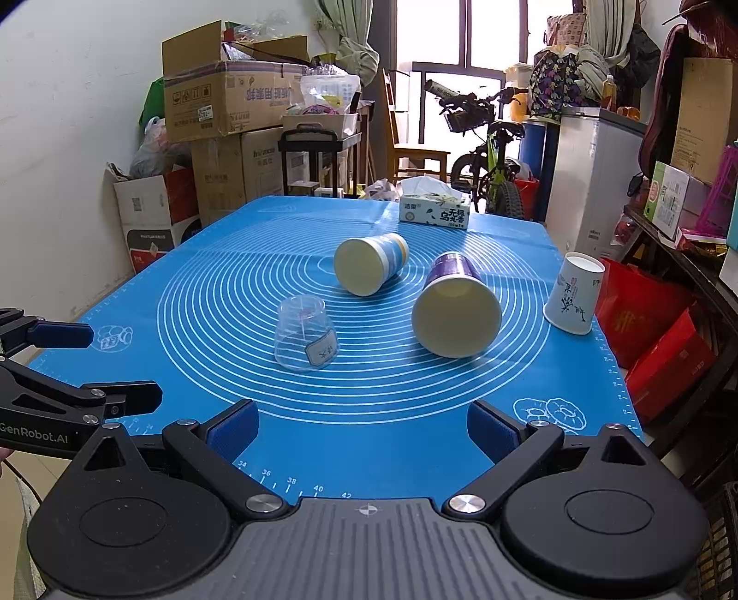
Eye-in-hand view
The distance from the camera to the white paper cup located at (574, 293) is 333 millimeters.
The estimated depth of the spot at pixel (332, 54) from the camera is 1480 millimeters.
The actual distance between the white paper cup located at (574, 293) and the spot at pixel (512, 215) is close to 513 millimeters.
The real-world distance between the spot at pixel (505, 478) and the purple cup located at (455, 305) is approximately 238 millimeters.
The purple cup located at (455, 305) lies at roughly 293 millimeters from the camera.
Judging by eye, the spot at pixel (367, 63) is 1479 millimeters from the camera.
The spot at pixel (512, 215) sits 771 millimeters from the camera.
